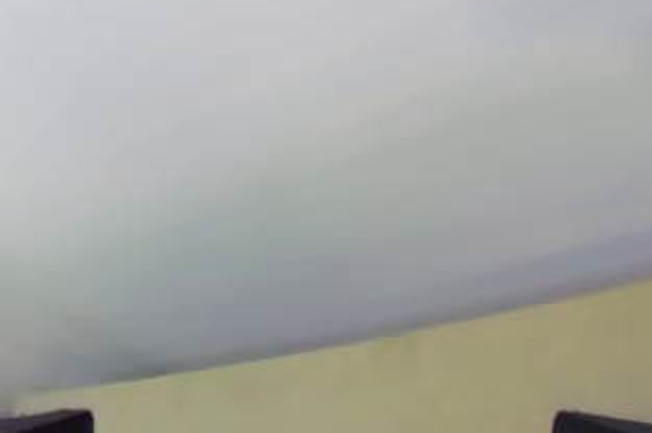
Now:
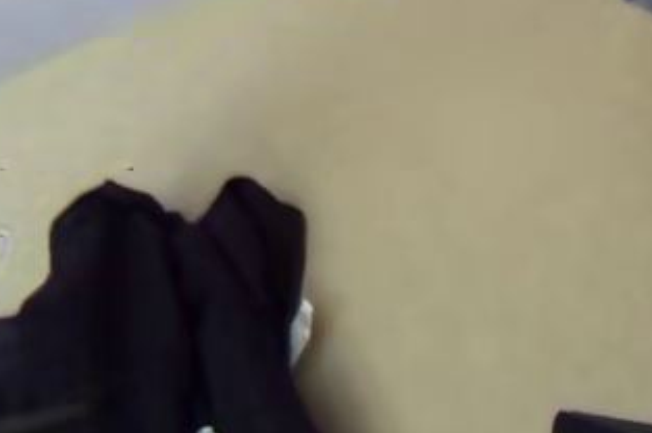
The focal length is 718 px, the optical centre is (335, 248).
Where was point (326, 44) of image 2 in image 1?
[526, 399]
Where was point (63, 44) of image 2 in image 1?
[273, 325]
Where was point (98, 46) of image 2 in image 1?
[320, 354]
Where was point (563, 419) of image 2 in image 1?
on the gripper
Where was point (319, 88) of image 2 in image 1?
out of view
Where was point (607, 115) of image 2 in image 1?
out of view
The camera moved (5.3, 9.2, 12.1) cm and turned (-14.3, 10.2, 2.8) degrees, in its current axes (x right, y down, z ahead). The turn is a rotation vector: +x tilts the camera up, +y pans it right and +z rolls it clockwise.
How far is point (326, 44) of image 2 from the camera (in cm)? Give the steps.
Match in image 1: (526, 399)
Lens distortion: too large to triangulate
Depth ≈ 39.4 cm
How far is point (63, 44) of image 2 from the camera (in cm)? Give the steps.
Match in image 1: (273, 325)
Lens distortion: too large to triangulate
Depth ≈ 62.1 cm
